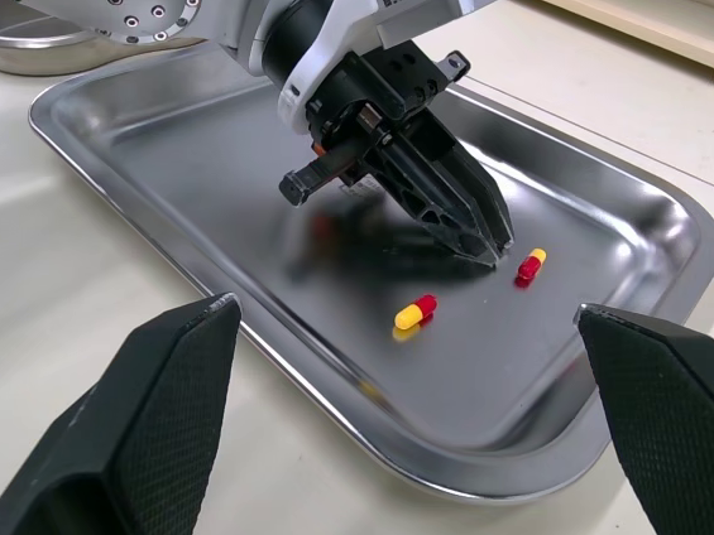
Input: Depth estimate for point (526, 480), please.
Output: 12.7 centimetres
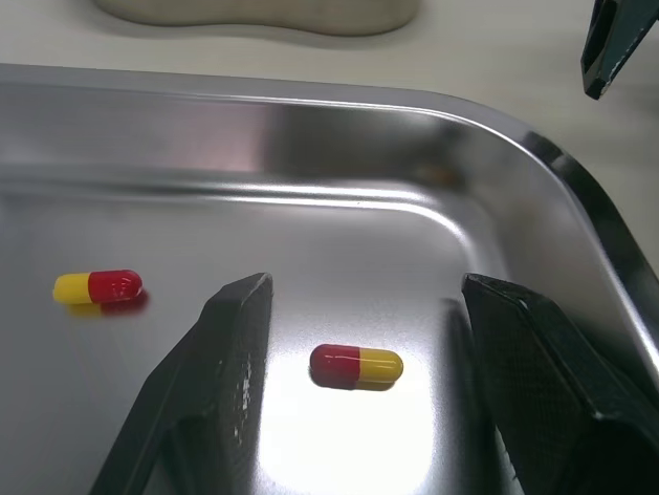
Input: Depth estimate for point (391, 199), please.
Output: 12.7 centimetres
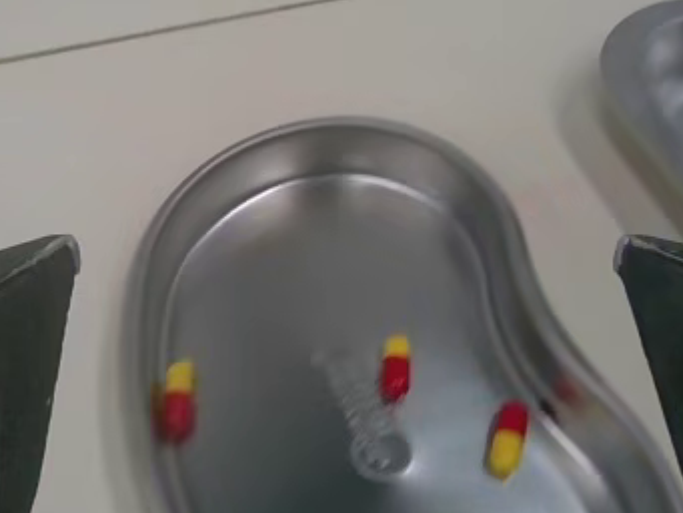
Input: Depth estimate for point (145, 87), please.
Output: 29.3 centimetres
